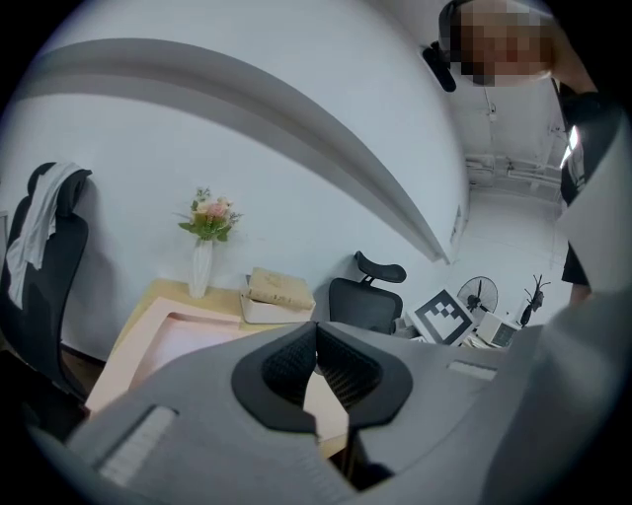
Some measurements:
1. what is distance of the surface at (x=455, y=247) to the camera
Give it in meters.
2.140 m.
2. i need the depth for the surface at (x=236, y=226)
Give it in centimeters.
52.9 cm.
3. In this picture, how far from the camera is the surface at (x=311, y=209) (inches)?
26.5 in.
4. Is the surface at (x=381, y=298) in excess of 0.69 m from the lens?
Yes.
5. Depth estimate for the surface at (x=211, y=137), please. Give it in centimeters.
37.9 cm.
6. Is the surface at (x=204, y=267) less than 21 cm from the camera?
No.
